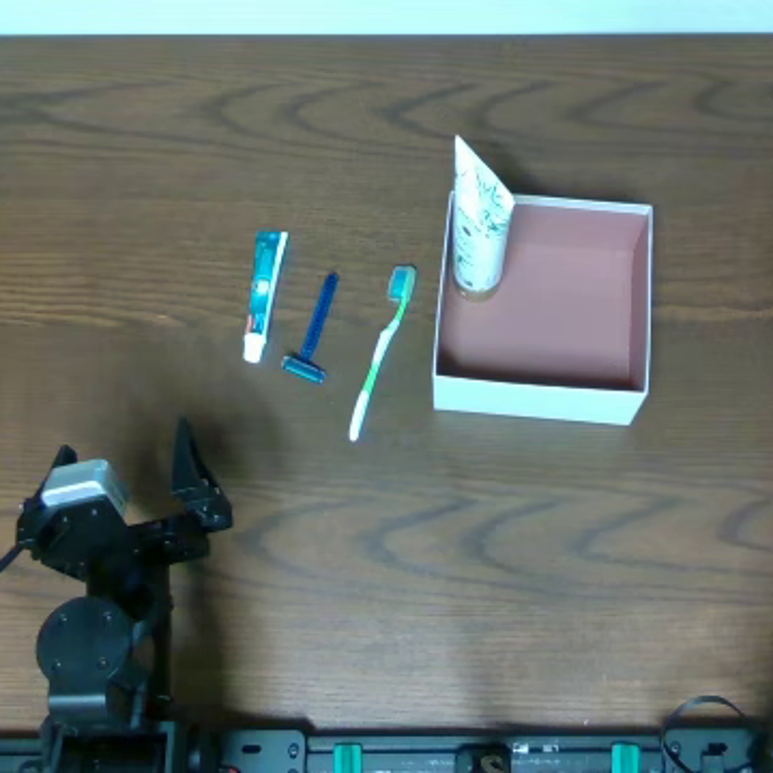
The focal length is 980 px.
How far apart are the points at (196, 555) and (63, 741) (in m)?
0.155
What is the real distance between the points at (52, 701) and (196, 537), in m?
0.167
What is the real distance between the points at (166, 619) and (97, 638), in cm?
10.0
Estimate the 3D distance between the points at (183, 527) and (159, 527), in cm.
1.8
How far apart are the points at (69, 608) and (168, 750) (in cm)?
12.0
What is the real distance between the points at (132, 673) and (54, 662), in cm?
4.8
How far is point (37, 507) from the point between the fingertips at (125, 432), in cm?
8.6
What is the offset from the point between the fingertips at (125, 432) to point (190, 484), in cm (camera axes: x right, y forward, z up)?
6.5, -6.4, -3.3
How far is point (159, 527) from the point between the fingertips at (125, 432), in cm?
10.6
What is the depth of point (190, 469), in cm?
70.3
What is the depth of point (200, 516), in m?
0.719
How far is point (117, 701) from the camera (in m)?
0.600
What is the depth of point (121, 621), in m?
0.595
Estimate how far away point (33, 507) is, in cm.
70.8
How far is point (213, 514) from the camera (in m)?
0.719
